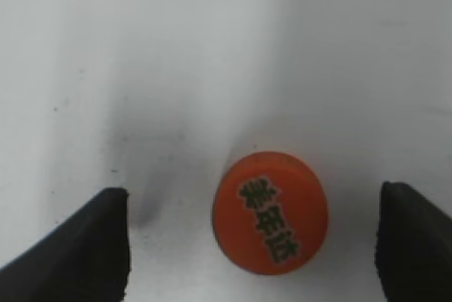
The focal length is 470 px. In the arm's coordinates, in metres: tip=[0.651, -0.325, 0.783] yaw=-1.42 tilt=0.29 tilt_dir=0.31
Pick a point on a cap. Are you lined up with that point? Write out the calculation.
Cap: at (272, 212)
Going straight down, the gripper lands at: (254, 223)
Error right in the picture ~ 0.005 m
Error up in the picture ~ 0.006 m
Picture right, in the arm's axes = (cos(yaw), sin(yaw)) = (cos(-1.42), sin(-1.42)) = (0.150, -0.989)
Picture up, in the arm's axes = (-sin(yaw), cos(yaw)) = (0.989, 0.150)
Move = error right * picture right + error up * picture up = 0.005 * (0.150, -0.989) + 0.006 * (0.989, 0.150) = (0.007, -0.004) m
Goal = tip + move = (0.651, -0.325) + (0.007, -0.004) = (0.658, -0.329) m
Length of the move = sqrt(0.007**2 + (-0.004)**2) = 0.008 m
Lined up (within 0.02 m)? 0.008 < 0.02, so yes
